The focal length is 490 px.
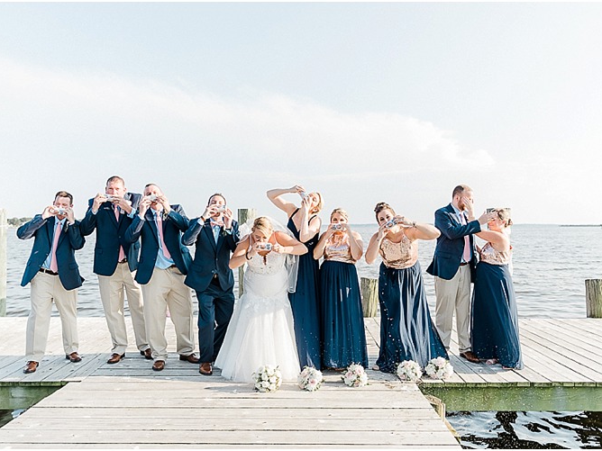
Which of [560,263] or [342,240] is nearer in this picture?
[342,240]

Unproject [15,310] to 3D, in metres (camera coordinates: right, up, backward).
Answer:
(-8.06, -2.40, -13.98)

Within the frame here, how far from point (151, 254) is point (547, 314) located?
38.6 feet

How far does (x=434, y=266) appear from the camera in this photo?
5878 millimetres

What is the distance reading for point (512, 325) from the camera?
537cm

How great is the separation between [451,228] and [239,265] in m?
2.37

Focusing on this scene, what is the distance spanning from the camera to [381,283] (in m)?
5.35

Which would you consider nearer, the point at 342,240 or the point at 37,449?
the point at 37,449

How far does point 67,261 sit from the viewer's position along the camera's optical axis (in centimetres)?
557

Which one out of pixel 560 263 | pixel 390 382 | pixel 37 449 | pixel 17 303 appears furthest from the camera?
pixel 560 263

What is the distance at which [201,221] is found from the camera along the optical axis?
5354mm

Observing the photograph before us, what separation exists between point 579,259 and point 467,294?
92.9ft

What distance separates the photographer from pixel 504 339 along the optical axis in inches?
211

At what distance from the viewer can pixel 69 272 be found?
18.2ft

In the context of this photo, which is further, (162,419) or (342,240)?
(342,240)

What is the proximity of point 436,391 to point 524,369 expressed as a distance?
122cm

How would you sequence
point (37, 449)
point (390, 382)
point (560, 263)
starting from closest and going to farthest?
point (37, 449), point (390, 382), point (560, 263)

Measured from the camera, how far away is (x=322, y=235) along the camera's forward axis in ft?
17.0

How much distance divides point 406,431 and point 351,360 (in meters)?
1.36

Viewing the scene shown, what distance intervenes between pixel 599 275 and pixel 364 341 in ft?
73.8

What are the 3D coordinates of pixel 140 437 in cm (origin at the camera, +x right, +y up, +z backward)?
(-123, -162, -378)

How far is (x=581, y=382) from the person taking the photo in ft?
16.7

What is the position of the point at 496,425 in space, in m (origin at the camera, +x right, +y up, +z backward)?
(2.55, -2.61, -6.42)
